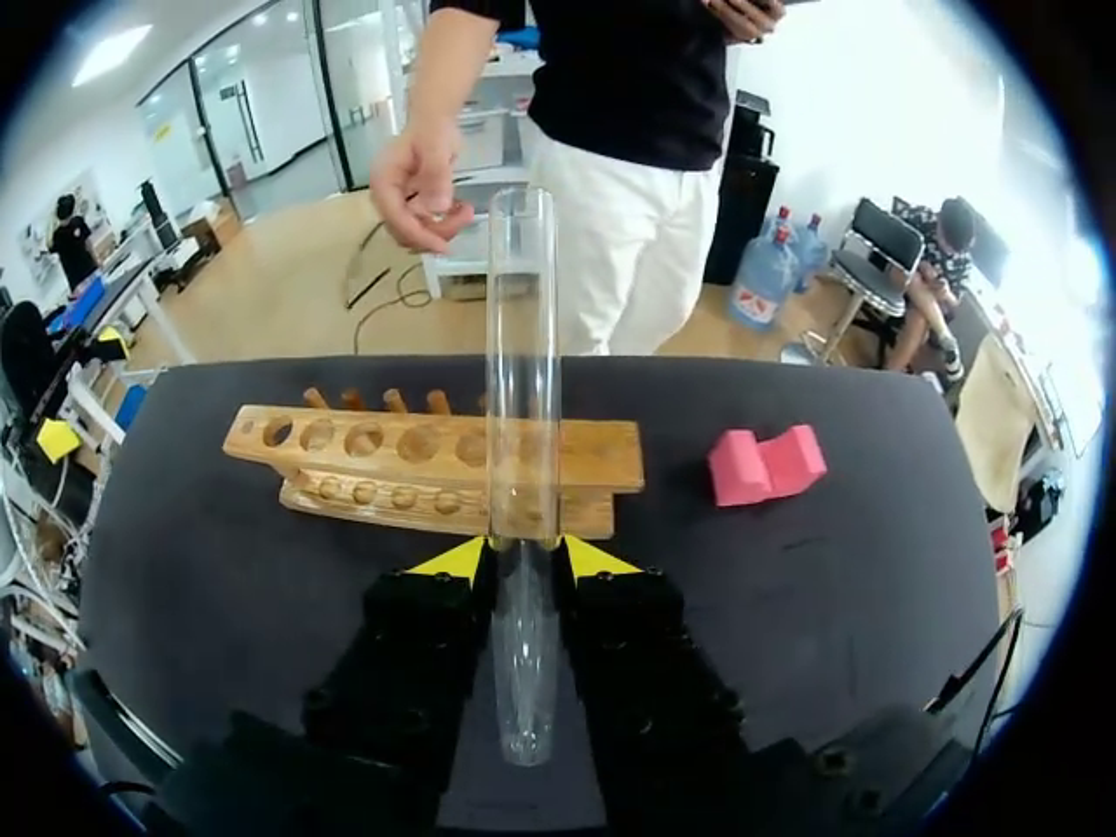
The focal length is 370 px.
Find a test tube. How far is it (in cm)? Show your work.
Pixel: (525, 384)
Edge pixels: (489, 476), (558, 476)
Size in the image = 558 − 489 = 69 px
Physical size ≈ 2.0 cm
Depth = focal length × physical size ÷ size in the image = 370 × 2.0 ÷ 69 = 10.7 cm
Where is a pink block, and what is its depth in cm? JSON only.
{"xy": [792, 454], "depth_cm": 22.0}
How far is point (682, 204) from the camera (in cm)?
55.4
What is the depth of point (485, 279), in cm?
164.3
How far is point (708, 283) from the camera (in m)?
1.653
